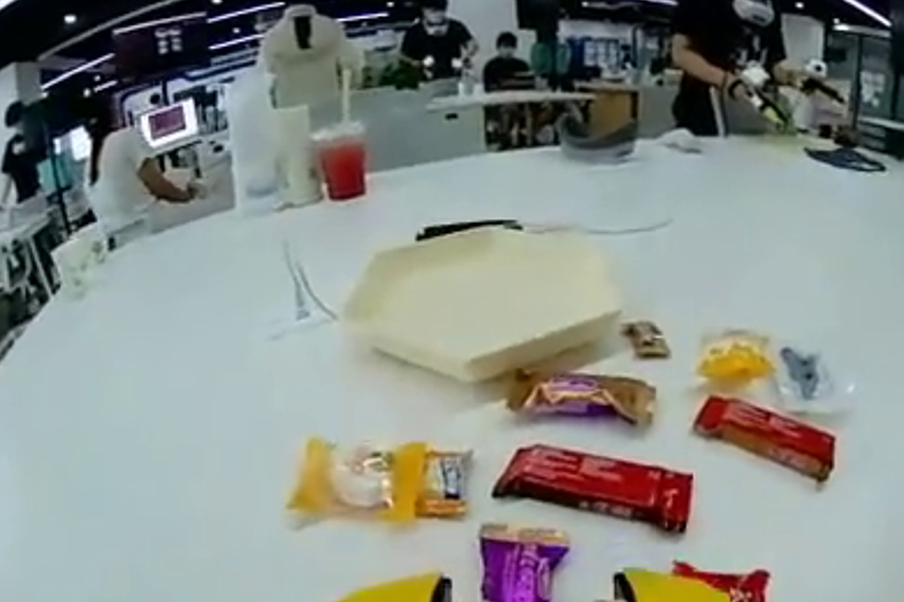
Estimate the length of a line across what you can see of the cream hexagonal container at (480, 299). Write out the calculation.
Physical size: about 19.5 cm
Opposite edges: (351, 331), (612, 276)
Size in pixels = sqrt((612 - 351)^2 + (331 - 276)^2) = 267 px
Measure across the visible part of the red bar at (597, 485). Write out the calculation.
Physical size: about 9.3 cm
Opposite edges: (506, 466), (690, 505)
Size in pixels = sqrt((690 - 506)^2 + (505 - 466)^2) = 188 px
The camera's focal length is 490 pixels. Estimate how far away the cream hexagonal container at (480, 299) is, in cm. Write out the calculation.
Depth = focal length * physical size / size in pixels = 490 * 19.5 / 267 = 35.8 cm
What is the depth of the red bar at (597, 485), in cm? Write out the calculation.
Depth = focal length * physical size / size in pixels = 490 * 9.3 / 188 = 24.2 cm
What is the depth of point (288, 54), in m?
1.790
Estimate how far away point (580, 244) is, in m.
0.417
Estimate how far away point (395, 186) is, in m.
0.802
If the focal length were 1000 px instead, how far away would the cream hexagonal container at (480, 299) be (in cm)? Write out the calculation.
Depth = focal length * physical size / size in pixels = 1000 * 19.5 / 267 = 73.0 cm
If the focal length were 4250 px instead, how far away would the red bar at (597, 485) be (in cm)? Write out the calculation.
Depth = focal length * physical size / size in pixels = 4250 * 9.3 / 188 = 210.2 cm
